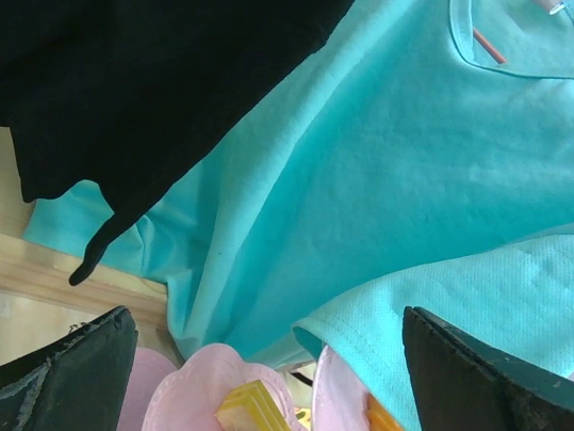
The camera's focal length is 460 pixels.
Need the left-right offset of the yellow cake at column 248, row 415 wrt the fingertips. Left by 1.3 centimetres
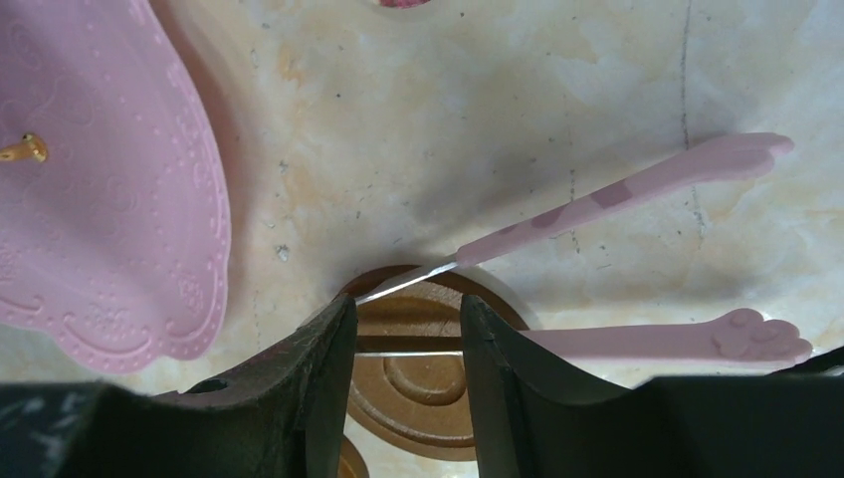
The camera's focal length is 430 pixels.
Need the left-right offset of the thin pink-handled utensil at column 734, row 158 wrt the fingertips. Right by 9.7 centimetres
